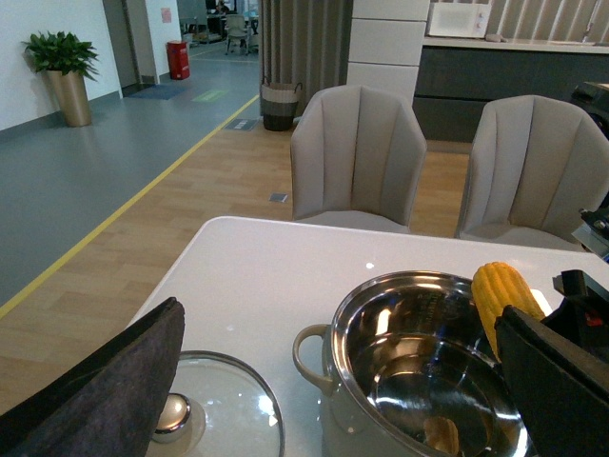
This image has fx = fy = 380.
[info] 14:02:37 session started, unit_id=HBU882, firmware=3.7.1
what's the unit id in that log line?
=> HBU882
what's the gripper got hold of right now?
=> a yellow corn cob
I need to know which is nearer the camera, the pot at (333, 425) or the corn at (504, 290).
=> The corn, by the look of it.
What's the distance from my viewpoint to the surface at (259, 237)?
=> 0.808 m.
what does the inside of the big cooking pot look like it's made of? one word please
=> metal
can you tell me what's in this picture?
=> a robot gripper holds a yellow corn cob over an open metal pot on a white table, with a glass lid beside it and two padded chairs behind.
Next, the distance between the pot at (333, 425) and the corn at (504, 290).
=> About 0.206 m, straight-line.
